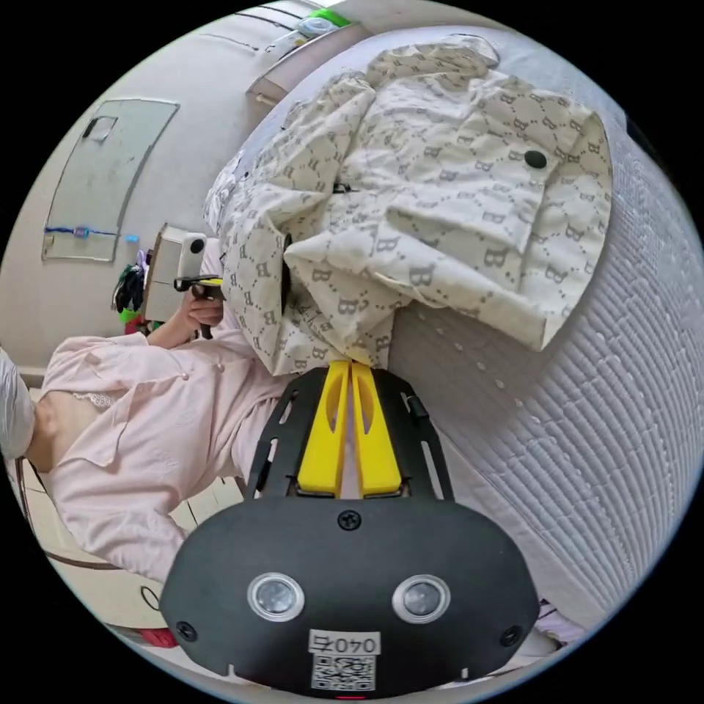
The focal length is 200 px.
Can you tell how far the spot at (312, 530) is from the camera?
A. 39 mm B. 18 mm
A.
